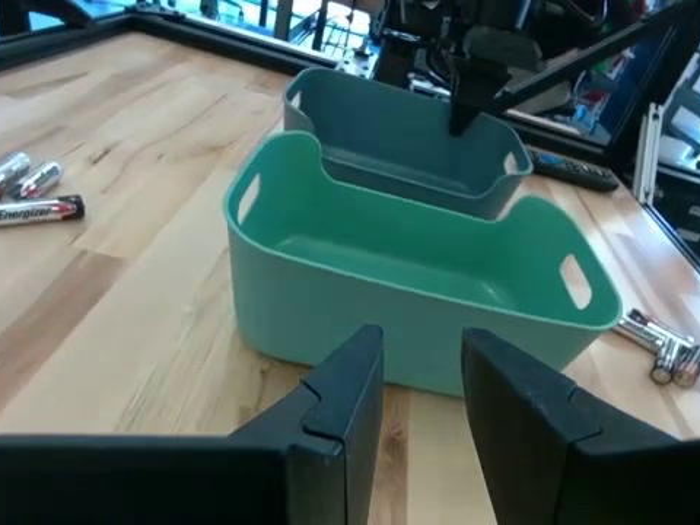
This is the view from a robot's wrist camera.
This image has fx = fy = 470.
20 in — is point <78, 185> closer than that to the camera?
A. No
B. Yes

B. Yes

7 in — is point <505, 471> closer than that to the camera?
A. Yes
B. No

A. Yes

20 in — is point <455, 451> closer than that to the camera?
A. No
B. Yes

B. Yes

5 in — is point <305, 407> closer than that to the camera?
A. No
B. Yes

B. Yes

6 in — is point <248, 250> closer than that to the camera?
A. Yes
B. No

B. No

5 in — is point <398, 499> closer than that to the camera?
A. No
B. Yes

A. No

